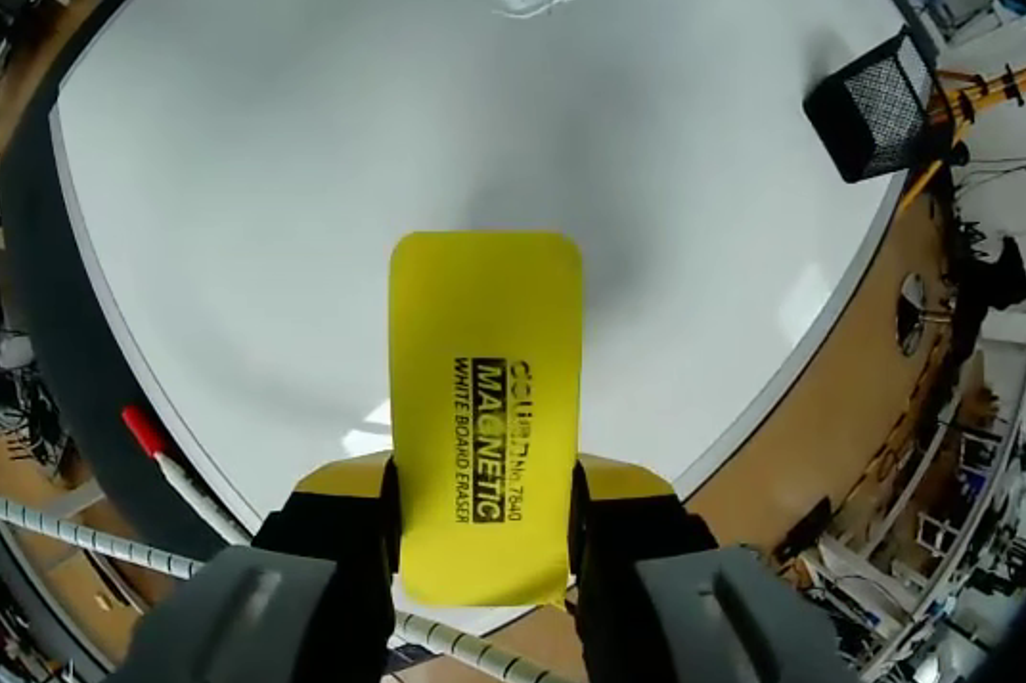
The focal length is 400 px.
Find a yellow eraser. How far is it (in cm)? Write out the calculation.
Pixel: (485, 303)
Endpoints: (393, 418), (577, 418)
Apparent span = 577 - 393 = 184 px
True span ~ 4.3 cm
Distance from the camera = focal length * true span / apparent span = 400 * 4.3 / 184 = 9.3 cm
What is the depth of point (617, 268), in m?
0.196
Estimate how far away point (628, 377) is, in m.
0.197
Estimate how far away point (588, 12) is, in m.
0.196
